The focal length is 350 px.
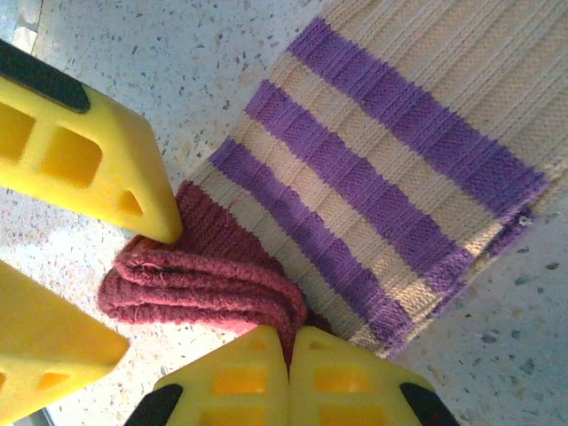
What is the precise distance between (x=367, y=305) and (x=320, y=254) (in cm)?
1.9

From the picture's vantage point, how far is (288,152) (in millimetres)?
105

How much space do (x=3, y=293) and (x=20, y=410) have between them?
0.030m

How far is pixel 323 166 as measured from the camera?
9.9 centimetres

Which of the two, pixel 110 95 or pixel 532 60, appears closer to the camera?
pixel 532 60

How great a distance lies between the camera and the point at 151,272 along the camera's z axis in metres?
0.083

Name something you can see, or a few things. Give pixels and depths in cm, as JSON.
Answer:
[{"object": "striped sock", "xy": [382, 151], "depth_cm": 9.2}]

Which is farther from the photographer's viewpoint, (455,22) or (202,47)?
(202,47)

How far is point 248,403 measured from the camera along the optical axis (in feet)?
0.190

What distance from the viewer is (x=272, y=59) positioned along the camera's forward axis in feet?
0.380

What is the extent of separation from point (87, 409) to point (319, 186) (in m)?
0.168

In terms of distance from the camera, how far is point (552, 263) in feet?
0.263

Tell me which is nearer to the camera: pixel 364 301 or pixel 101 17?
pixel 364 301

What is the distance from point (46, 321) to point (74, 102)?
5.9cm

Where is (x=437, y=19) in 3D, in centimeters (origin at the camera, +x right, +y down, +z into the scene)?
(3.9, -5.0, 8.8)

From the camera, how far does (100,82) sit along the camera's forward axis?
6.34 inches

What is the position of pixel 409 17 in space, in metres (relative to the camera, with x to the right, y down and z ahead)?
(0.033, -0.053, 0.091)

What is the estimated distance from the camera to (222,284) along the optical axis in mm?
89
